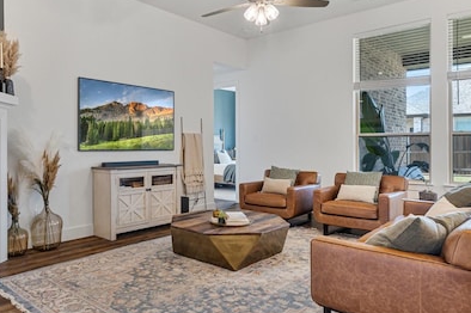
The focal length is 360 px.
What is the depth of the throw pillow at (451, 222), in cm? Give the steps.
Edge pixels: (436, 222), (470, 212)
Real span ≈ 20.8 cm
Apparent span = √((470 - 436)² + (222 - 212)²) = 35 px
Distance = focal length × real span / apparent span = 360 × 20.8 / 35 = 213.9 cm
